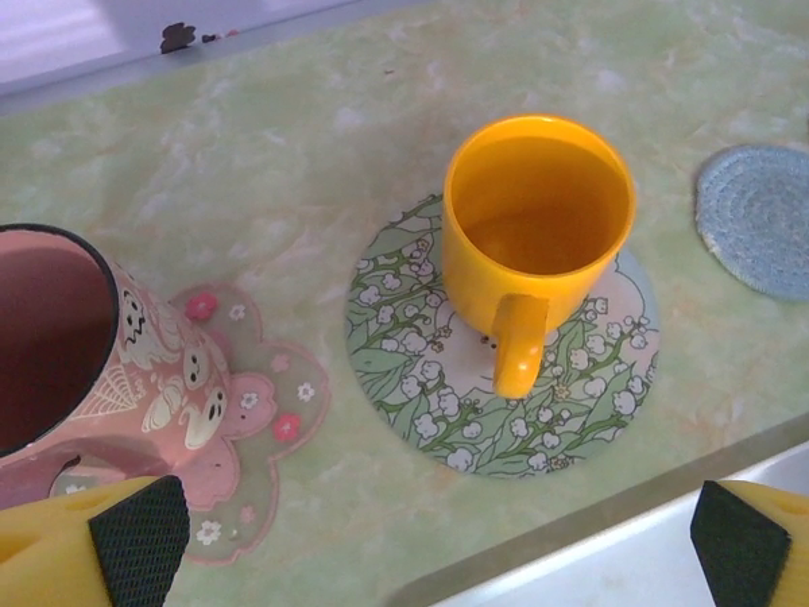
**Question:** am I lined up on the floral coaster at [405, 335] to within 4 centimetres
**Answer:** No.

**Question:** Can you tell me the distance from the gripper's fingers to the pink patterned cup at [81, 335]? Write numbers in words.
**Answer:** Twenty-four centimetres.

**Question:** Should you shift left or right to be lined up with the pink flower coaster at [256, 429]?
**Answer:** Left.

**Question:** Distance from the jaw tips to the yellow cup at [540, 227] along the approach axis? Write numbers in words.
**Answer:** Twenty-two centimetres.

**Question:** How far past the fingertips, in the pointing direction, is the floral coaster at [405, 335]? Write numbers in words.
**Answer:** Nineteen centimetres.

